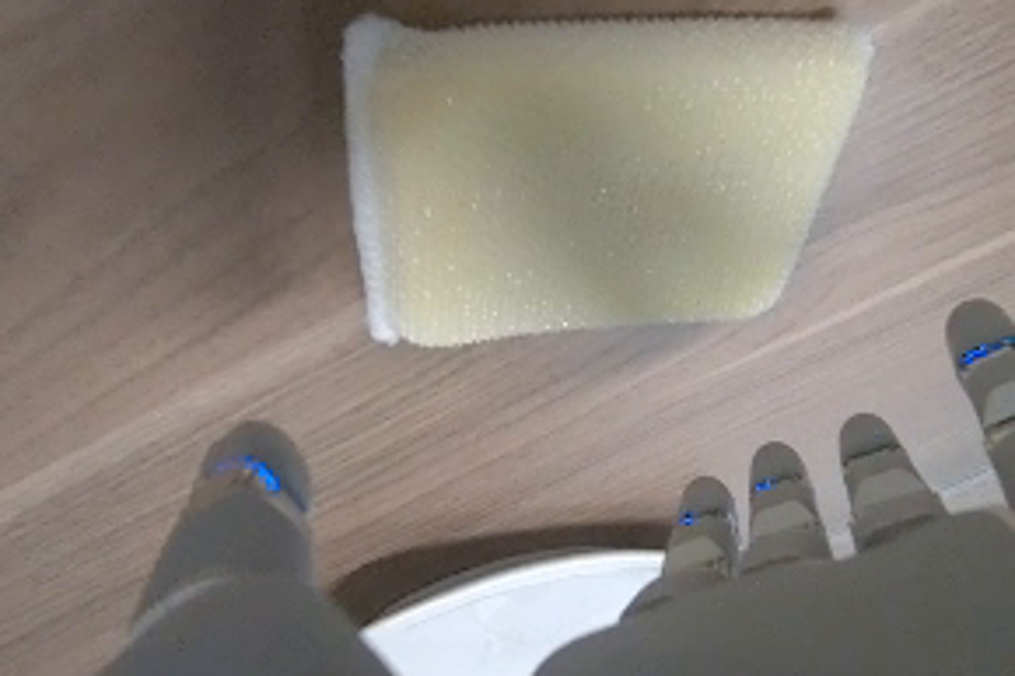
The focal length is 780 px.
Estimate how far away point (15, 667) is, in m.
0.297
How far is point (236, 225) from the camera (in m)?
0.166
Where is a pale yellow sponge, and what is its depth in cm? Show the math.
Location: (593, 159)
Edges: (351, 182), (824, 182)
Size in the image = 824 − 351 = 473 px
True size ≈ 10.4 cm
Depth = focal length × true size ÷ size in the image = 780 × 10.4 ÷ 473 = 17.2 cm
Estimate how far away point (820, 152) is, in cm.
17.2
